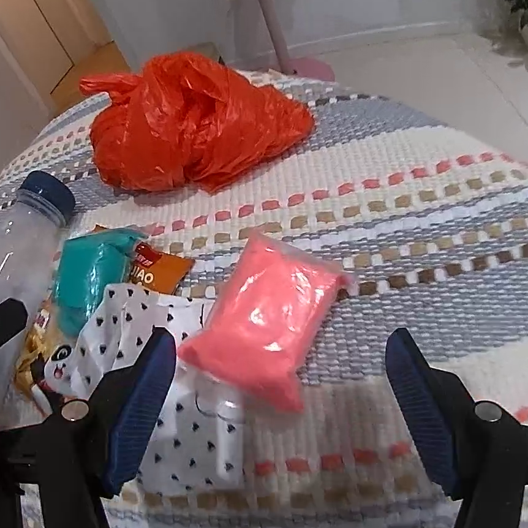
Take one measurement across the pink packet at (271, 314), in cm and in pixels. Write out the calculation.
True size ≈ 5.7 cm
Opposite edges: (235, 387), (304, 252)
Size in the image = √((304 - 235)² + (387 - 252)²) = 152 px
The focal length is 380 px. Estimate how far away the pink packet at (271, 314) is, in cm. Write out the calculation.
Depth = focal length × true size / size in the image = 380 × 5.7 / 152 = 14.2 cm
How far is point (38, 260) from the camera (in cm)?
18.2
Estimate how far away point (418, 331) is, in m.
0.14
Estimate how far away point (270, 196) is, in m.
0.20
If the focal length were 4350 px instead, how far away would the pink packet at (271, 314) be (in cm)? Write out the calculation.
Depth = focal length × true size / size in the image = 4350 × 5.7 / 152 = 163.1 cm
